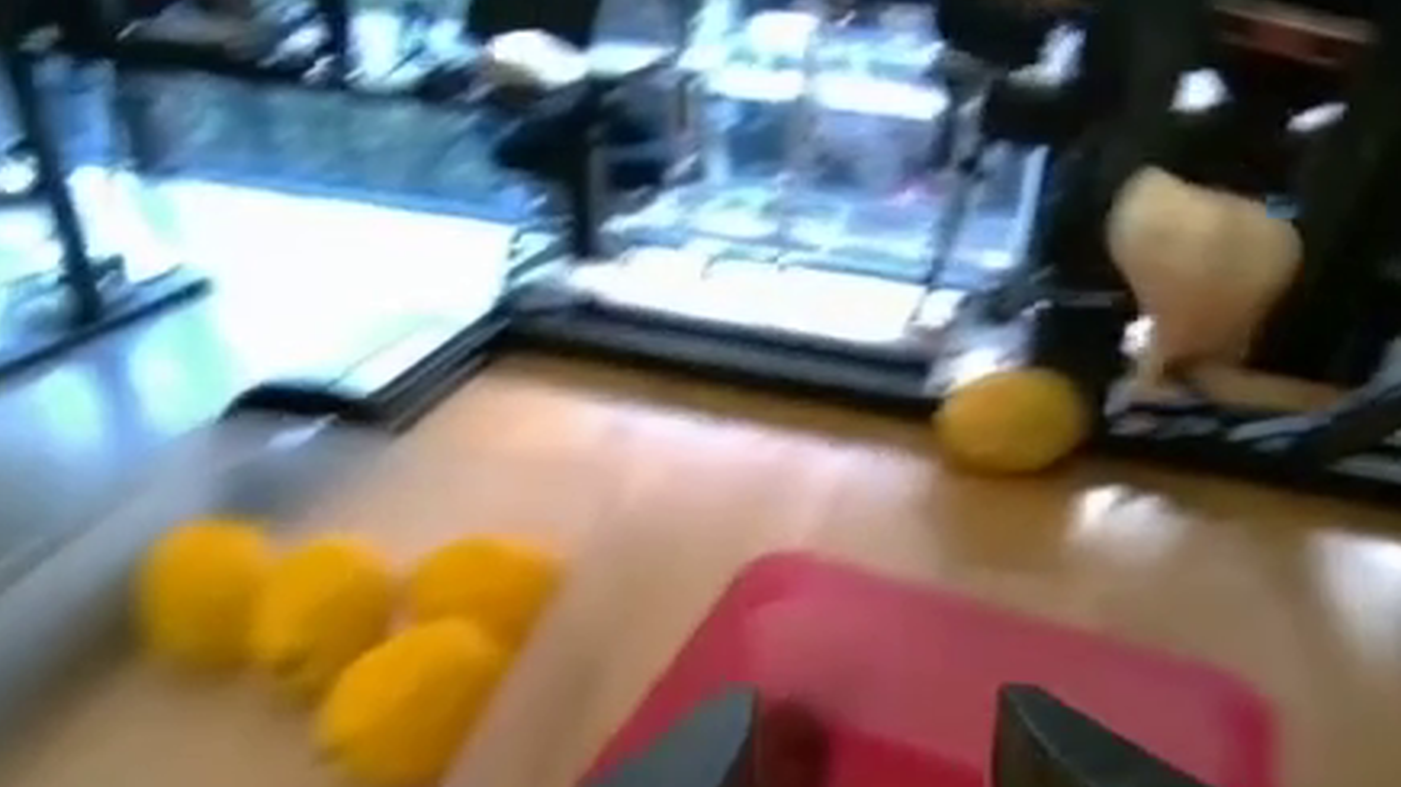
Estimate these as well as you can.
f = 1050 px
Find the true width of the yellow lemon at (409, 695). 4.5 cm
